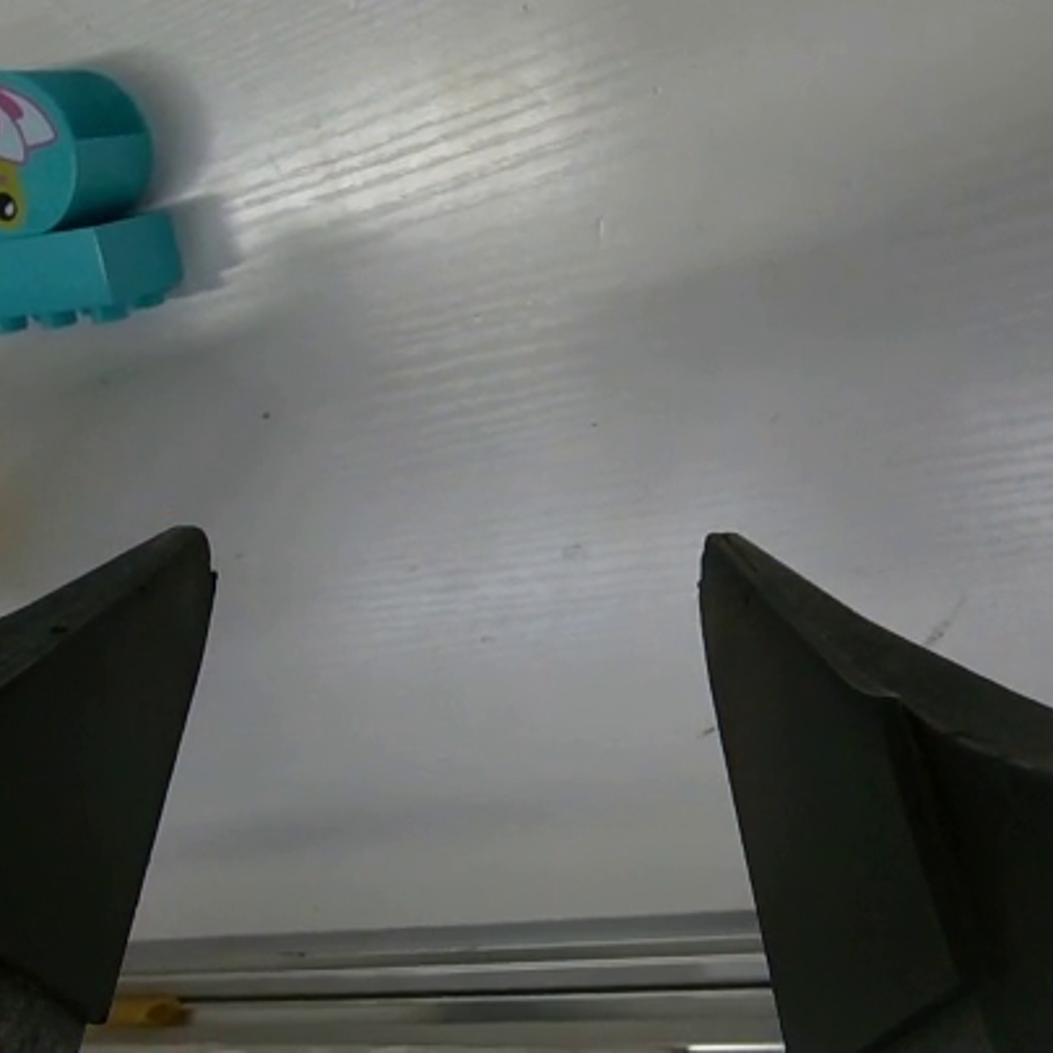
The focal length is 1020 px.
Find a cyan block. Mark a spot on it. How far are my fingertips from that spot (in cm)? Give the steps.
Where the fingertips would meet: at (450, 553), depth ~ 14.9 cm
Cyan block: at (113, 271), depth ~ 24.6 cm
Ahead = object depth - fingertip depth = 24.6 - 14.9 = 9.7 cm
Right of the fingertips ~ -8.6 cm
Down from the fingertips ~ -5.5 cm
Distance = sqrt(ahead**2 + right**2 + down**2) = sqrt(9.7**2 + (-8.6)**2 + (-5.5)**2) = 14.1 cm
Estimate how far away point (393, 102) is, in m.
0.243
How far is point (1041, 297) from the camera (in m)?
0.219
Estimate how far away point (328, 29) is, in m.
0.242
